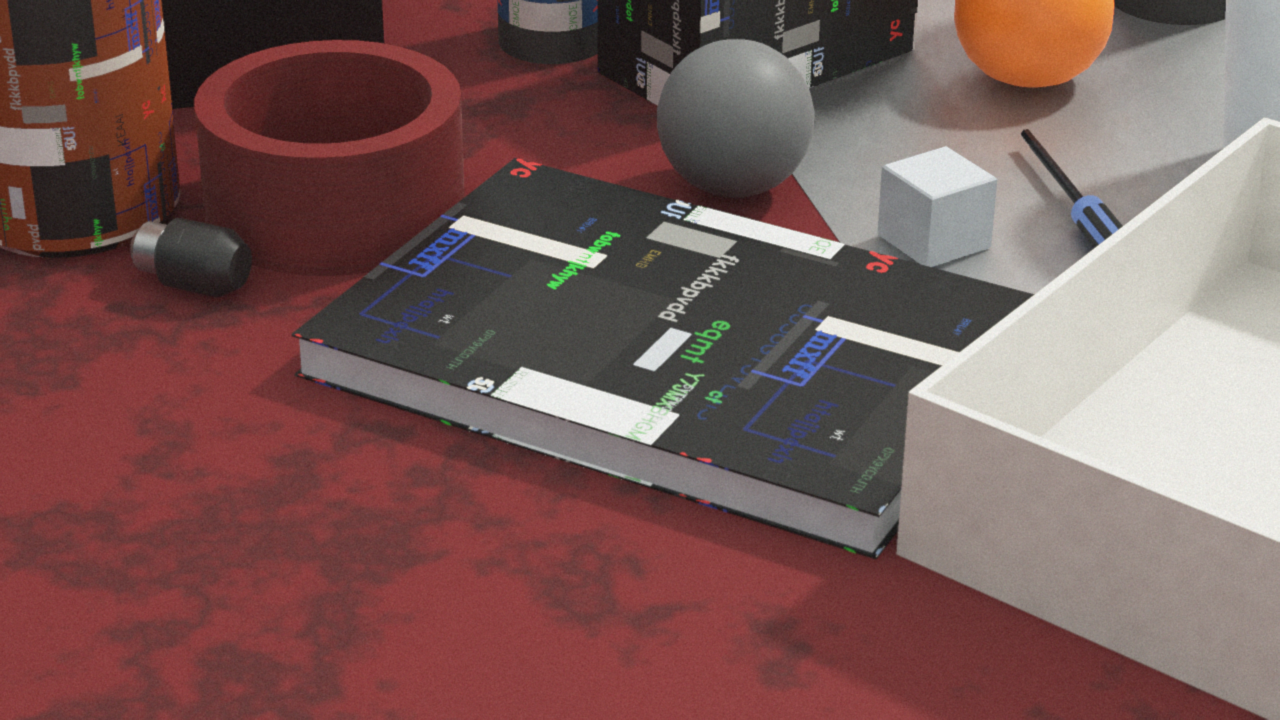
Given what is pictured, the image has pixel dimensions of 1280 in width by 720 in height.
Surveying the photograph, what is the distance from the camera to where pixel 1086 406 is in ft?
2.733

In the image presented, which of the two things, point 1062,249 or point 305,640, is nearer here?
point 305,640

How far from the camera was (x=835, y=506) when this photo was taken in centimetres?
76.5

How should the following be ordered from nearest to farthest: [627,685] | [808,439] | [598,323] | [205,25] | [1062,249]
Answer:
1. [627,685]
2. [808,439]
3. [598,323]
4. [1062,249]
5. [205,25]

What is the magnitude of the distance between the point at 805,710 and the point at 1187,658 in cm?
10.9

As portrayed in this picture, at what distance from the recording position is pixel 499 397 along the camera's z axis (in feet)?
2.657

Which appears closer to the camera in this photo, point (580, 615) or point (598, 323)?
point (580, 615)

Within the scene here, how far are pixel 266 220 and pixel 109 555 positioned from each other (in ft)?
0.578

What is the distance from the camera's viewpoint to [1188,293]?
879 millimetres

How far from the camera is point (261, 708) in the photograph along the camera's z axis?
2.314 feet

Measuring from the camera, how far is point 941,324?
2.789 feet

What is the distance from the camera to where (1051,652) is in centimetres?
72.9

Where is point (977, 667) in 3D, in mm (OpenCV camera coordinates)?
(97, 88, 723)

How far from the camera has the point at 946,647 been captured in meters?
0.731

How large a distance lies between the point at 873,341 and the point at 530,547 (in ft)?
0.479

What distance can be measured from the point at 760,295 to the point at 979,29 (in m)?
0.211

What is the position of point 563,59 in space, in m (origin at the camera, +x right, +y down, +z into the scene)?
(-0.032, -0.126, 1.059)
